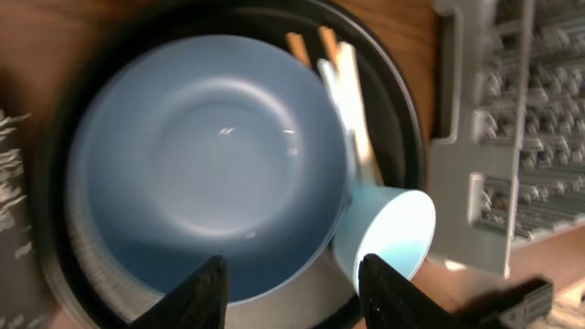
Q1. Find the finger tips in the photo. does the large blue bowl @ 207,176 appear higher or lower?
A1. In the photo, the large blue bowl @ 207,176 appears higher than the finger tips.

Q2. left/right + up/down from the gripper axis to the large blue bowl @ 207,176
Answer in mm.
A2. It's 74 millimeters to the left and 50 millimeters down in the gripper's frame.

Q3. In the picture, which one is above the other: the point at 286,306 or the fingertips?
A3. The fingertips appear above the point at 286,306 in the picture.

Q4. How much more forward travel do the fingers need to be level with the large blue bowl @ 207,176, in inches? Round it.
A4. Approx. 6 inches.

